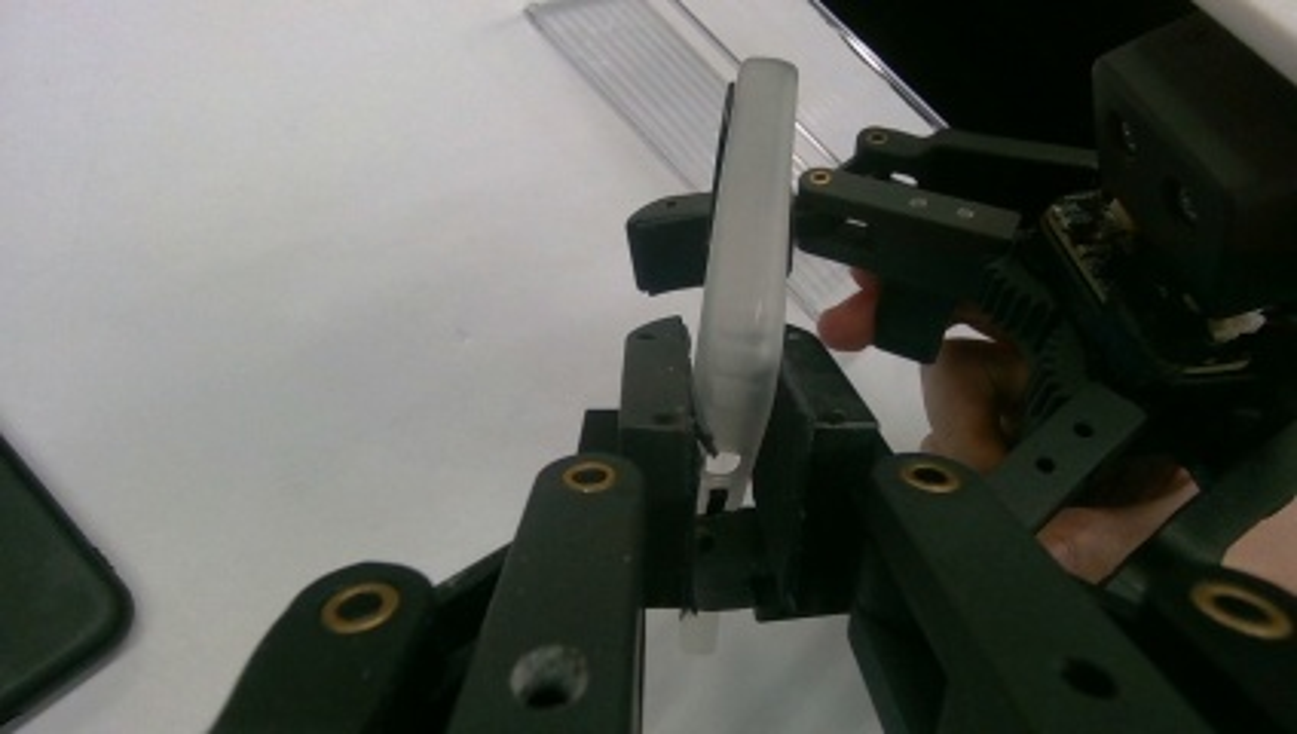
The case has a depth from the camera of 3.2 in.
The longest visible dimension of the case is 2.4 in.
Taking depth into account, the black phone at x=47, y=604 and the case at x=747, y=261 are 8.2 in apart.
